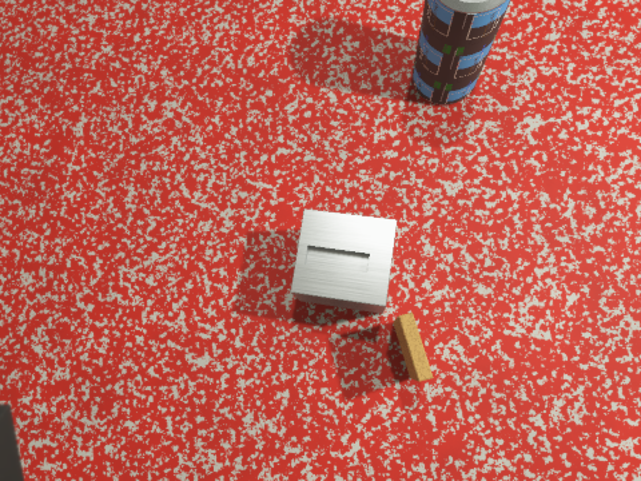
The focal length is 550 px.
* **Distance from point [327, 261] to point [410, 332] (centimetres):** 8
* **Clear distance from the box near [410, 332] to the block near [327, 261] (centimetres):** 1
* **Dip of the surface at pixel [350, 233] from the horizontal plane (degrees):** 0
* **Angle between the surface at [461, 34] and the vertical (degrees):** 0
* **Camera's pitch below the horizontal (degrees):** 77
